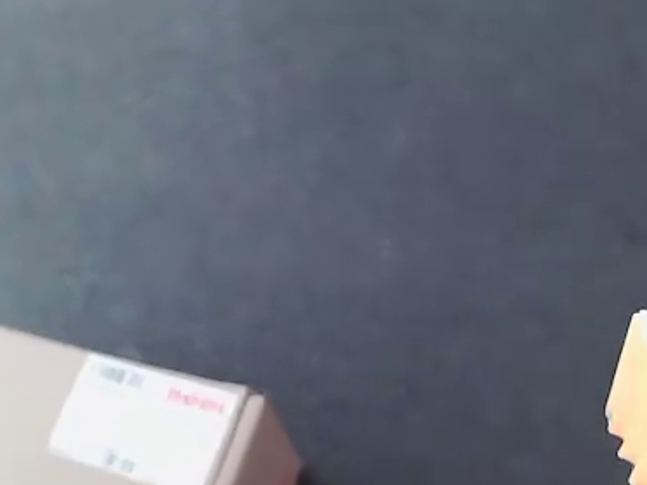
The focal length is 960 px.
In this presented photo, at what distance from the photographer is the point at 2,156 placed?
58.1 cm

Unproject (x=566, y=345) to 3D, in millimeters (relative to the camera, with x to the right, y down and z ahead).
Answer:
(118, 51, 447)

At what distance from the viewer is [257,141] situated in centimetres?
55.0

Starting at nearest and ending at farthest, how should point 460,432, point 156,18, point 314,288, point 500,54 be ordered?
point 460,432 → point 314,288 → point 500,54 → point 156,18

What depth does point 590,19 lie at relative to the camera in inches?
21.95

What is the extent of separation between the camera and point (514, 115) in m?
0.529

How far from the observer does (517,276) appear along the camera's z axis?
473 mm

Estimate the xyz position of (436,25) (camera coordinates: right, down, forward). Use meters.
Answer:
(0.071, -0.134, 0.577)

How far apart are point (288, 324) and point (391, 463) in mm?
93

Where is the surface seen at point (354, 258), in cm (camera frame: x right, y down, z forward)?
(1.6, 0.9, 49.6)

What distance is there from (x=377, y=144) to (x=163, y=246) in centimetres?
13.1

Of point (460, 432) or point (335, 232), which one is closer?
point (460, 432)

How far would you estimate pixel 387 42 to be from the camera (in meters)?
0.576

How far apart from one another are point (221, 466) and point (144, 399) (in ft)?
0.144

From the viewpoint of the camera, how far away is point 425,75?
0.556 m

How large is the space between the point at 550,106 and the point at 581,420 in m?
0.190

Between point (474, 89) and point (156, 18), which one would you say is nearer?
point (474, 89)

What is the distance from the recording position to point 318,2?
1.985ft

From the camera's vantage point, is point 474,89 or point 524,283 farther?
point 474,89

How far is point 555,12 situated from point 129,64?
0.276m

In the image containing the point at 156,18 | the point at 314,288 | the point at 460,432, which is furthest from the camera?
the point at 156,18

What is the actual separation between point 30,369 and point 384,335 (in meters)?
0.174

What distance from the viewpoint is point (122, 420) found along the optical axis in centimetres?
36.7
